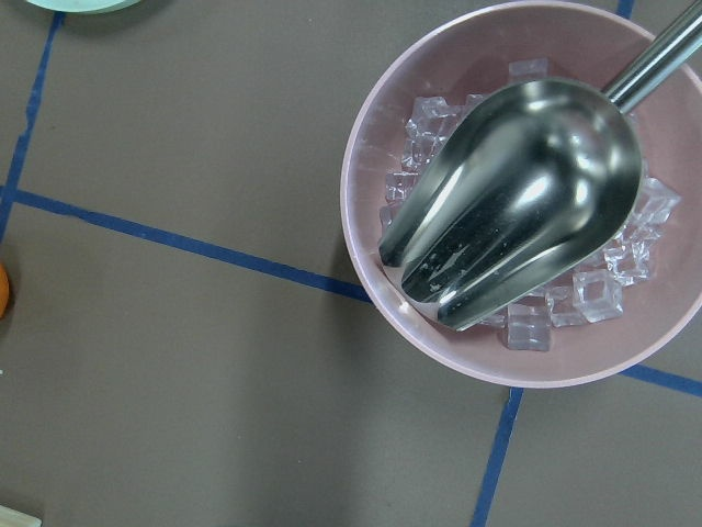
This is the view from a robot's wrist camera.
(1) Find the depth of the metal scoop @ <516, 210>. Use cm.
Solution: The camera is 27.2 cm from the metal scoop @ <516, 210>.
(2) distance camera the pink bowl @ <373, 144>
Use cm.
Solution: Depth: 29.7 cm.
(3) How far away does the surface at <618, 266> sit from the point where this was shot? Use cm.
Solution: 30.1 cm.
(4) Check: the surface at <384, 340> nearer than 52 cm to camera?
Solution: yes
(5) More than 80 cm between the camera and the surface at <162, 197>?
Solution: no
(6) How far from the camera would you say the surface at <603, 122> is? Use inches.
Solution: It's roughly 9.9 in from the lens.
